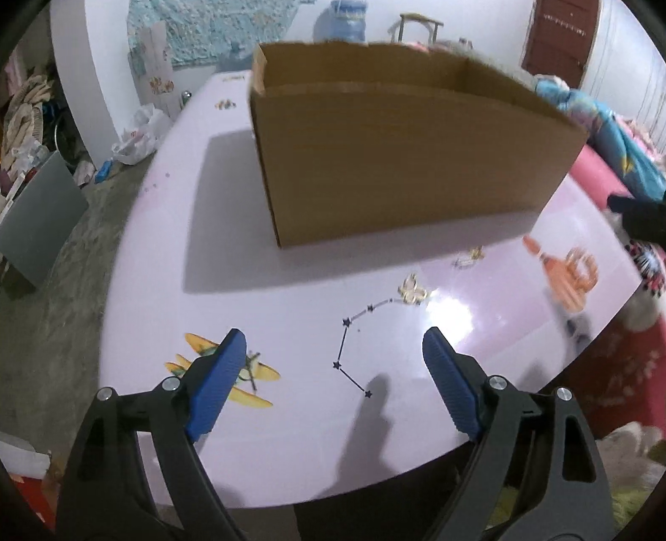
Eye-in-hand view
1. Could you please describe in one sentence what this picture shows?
A dark gripper with two blue pads reaches over a glossy, pale table decorated with printed pictures, with household items around the room behind it.
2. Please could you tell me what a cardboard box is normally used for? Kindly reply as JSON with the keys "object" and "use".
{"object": "cardboard box", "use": "storing, packing or carrying things"}
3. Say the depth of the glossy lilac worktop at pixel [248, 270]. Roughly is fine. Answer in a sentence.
I'd say 7 in.
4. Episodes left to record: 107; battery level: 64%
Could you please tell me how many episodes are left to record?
107 episodes
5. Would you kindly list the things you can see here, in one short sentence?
I can see a cardboard box, a shiny table, a gripper with blue pads, a white plastic bag, a large blue water bottle, a stool and some colourful fabrics.
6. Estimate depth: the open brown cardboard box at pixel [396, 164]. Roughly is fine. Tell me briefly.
Estimated at 5 in.
